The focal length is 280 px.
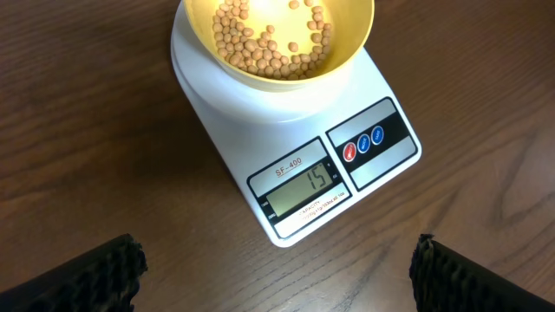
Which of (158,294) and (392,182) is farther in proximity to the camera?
(392,182)

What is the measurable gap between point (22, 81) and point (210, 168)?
0.164 meters

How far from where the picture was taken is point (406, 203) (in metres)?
0.248

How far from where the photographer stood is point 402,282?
235 mm

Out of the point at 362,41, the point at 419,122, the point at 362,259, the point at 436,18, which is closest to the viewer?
the point at 362,41

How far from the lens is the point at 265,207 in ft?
0.694

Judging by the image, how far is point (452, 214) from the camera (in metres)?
0.252

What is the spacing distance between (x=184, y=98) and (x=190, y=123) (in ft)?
0.075

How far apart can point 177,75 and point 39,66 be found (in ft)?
0.380

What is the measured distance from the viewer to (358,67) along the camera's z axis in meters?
0.239

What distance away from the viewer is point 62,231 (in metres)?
0.207

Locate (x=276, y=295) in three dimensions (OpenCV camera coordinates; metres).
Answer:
(-0.003, 0.109, 0.220)

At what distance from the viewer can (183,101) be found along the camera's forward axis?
23.7 cm

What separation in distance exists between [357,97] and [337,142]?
43 millimetres

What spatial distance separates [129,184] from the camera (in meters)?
0.220

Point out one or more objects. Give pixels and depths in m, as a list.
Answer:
- pale yellow bowl (352, 39): 0.188 m
- white digital scale (259, 121): 0.215 m

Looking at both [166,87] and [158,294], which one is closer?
[158,294]

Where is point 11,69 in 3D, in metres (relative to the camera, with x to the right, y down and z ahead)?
(-0.215, -0.069, 0.223)
